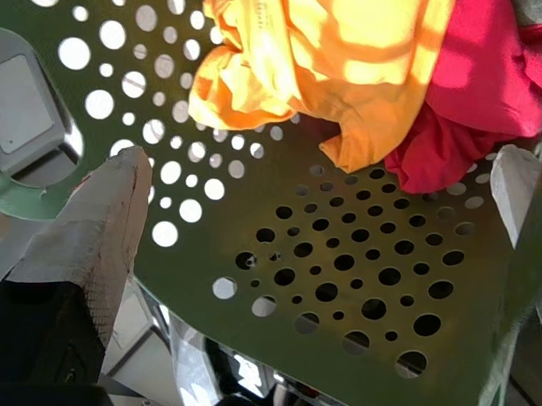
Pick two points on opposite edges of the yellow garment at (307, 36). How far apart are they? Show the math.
Actual size ≈ 16.4 cm
Edge pixels: (219, 26), (437, 53)
Size in pixels = √((437 - 219)² + (53 - 26)²) = 220 px
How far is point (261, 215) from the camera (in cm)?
41.6
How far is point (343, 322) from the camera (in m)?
0.323
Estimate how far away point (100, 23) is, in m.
0.303
